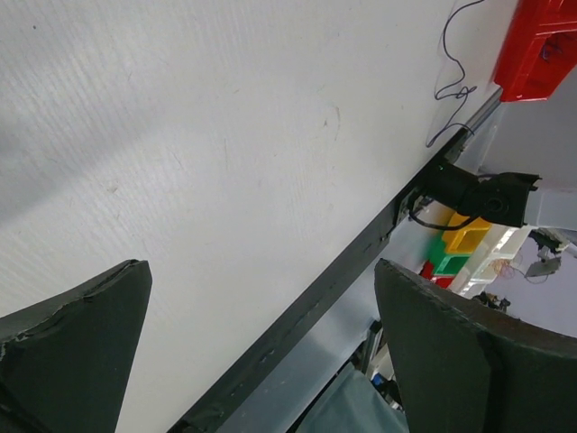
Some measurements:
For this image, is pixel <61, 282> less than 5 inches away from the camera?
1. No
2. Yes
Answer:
1
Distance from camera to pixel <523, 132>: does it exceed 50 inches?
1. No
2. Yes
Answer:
1
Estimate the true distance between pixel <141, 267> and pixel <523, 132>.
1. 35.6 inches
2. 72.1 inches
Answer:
1
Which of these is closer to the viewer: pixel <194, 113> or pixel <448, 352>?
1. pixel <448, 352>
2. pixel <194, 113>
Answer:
1
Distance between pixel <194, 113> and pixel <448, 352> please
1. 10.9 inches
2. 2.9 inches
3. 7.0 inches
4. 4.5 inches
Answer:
3
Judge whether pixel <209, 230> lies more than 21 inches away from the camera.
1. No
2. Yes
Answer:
1
